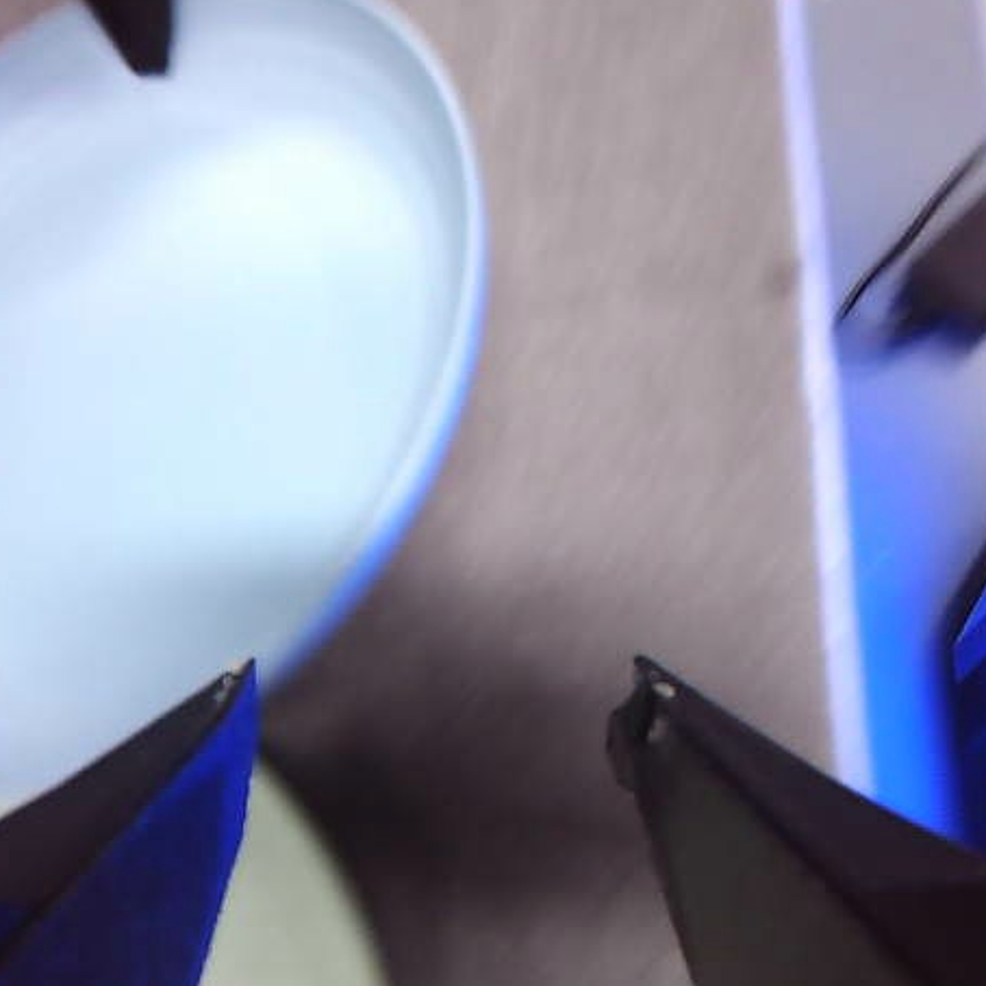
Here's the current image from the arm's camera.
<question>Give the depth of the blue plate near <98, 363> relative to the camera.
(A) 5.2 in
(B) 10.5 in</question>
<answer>(B)</answer>
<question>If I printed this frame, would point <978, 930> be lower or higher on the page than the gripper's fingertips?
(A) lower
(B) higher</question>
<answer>(A)</answer>
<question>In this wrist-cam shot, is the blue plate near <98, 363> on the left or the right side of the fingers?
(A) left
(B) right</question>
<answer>(A)</answer>
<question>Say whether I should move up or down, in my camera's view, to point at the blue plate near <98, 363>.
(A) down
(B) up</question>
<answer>(B)</answer>
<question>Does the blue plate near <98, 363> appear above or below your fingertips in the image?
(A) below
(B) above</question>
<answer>(B)</answer>
